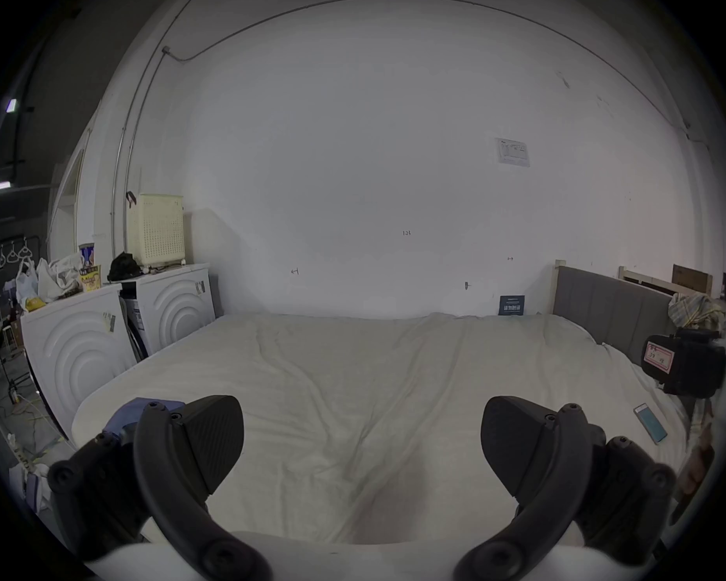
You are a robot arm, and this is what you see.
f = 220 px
When you look at this picture and think about how far things are from the camera, which would you say is nearer, pixel (375,456) or pixel (290,374)?
A. pixel (375,456) B. pixel (290,374)
=> A. pixel (375,456)
How far does pixel (325,268) lie from the point of view of this shot?
A. 193.3 cm B. 300.7 cm C. 124.3 cm D. 79.9 cm
=> C. 124.3 cm
How far is pixel (315,271) from me, looking through this camera?
A. 369.9 cm B. 635.0 cm C. 125.5 cm D. 215.4 cm
=> C. 125.5 cm
How long would a straight line from pixel (441,280) to pixel (209,163) be?
A. 177.3 cm B. 356.1 cm
=> A. 177.3 cm
